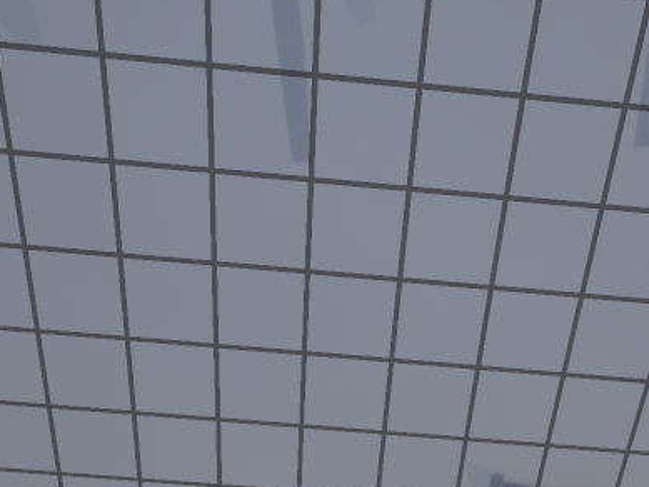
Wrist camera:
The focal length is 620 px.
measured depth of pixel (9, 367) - 16cm
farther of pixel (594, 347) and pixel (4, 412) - pixel (4, 412)
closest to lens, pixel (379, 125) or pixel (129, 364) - pixel (379, 125)
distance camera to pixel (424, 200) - 14cm
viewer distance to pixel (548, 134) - 13cm
